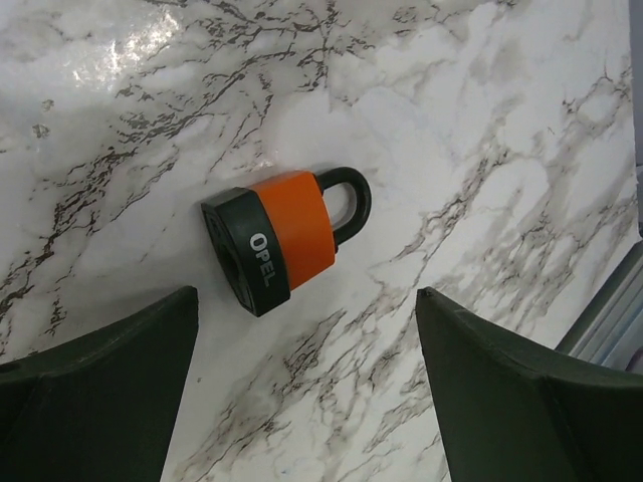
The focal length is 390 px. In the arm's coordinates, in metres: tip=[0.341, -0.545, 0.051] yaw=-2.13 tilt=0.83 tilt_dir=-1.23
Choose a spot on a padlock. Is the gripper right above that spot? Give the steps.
Padlock: at (273, 236)
Spot straight below the gripper: (297, 289)
Error right in the picture ≈ -0.013 m
Error up in the picture ≈ 0.024 m
Picture right, in the arm's axes = (cos(yaw), sin(yaw)) = (cos(-2.13), sin(-2.13)) = (-0.531, -0.848)
Picture up, in the arm's axes = (-sin(yaw), cos(yaw)) = (0.848, -0.531)
Move = error right × picture right + error up × picture up = -0.013 × (-0.531, -0.848) + 0.024 × (0.848, -0.531) = (0.027, -0.002) m
Target = tip + move = (0.341, -0.545) + (0.027, -0.002) = (0.368, -0.547) m
Length of the move = √(0.027² + (-0.002)²) = 0.027 m
Lined up (within 0.02 m)? 0.027 ≥ 0.02, so no
